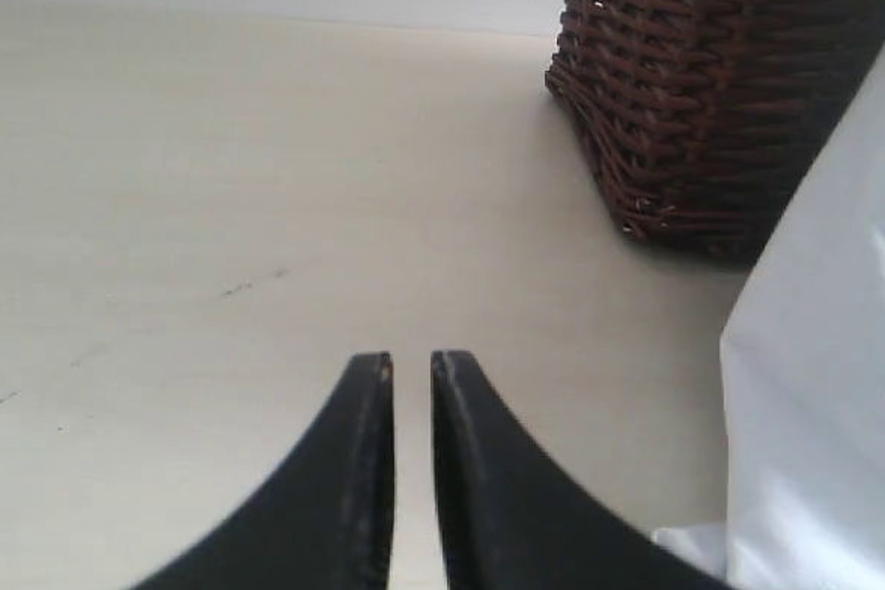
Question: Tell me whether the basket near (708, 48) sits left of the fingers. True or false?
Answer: false

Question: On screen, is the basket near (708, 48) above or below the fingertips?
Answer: The basket near (708, 48) appears above the fingertips in the camera image.

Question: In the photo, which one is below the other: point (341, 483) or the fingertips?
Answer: In the photo, point (341, 483) is below the fingertips.

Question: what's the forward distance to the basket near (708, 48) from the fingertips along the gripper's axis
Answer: Looks like 9.9 in.

